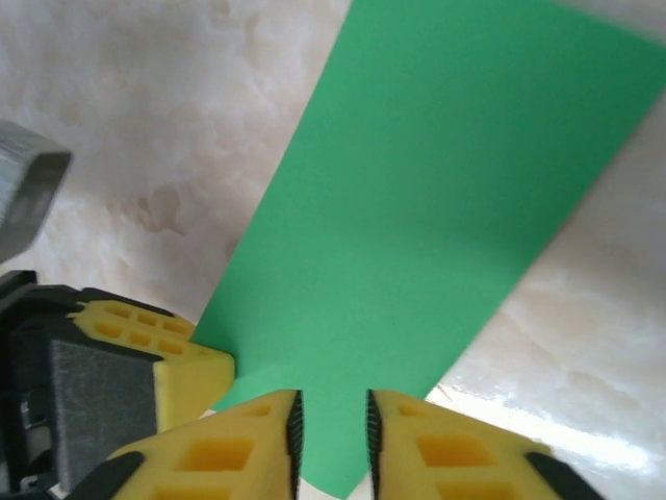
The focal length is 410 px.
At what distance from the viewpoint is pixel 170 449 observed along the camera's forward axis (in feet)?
0.212

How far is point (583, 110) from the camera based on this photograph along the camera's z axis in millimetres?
116

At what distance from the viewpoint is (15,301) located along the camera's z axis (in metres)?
0.149

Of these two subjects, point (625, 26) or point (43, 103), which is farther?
point (43, 103)

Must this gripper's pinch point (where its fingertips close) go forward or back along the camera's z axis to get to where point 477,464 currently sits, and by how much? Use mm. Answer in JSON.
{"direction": "back", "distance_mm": 28}

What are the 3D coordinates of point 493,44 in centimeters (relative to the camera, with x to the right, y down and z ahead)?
(5.0, -6.5, 12.6)

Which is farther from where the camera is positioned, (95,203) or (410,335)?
(95,203)

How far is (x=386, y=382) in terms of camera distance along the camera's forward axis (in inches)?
6.30

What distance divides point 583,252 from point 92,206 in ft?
0.929

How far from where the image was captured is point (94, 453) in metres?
0.144

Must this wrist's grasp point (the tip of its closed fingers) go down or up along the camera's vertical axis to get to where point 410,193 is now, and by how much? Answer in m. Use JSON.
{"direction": "up", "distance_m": 0.057}

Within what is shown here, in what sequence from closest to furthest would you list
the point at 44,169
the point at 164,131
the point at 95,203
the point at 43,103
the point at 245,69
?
the point at 44,169 → the point at 245,69 → the point at 164,131 → the point at 95,203 → the point at 43,103

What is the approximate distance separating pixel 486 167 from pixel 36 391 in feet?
0.551

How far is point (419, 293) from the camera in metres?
0.148

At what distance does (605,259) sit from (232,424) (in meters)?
0.111

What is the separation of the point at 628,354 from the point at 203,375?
145mm

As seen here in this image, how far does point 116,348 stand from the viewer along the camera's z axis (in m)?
0.143

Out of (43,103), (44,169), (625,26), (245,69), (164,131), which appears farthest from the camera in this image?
(43,103)

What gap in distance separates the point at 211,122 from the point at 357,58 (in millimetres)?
87

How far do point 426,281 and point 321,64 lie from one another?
0.311 feet

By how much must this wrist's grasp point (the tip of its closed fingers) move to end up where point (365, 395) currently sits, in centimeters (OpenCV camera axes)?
(1.2, 2.1, 7.1)

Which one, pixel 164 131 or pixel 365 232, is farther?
pixel 164 131

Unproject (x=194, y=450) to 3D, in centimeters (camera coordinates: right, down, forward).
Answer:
(-2.3, 3.2, 6.7)

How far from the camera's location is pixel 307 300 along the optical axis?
0.168 meters

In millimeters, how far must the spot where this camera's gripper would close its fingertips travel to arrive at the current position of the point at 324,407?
81

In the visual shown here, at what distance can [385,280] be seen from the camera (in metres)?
0.153

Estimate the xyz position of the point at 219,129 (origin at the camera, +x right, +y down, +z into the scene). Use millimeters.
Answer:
(-55, -60, 198)
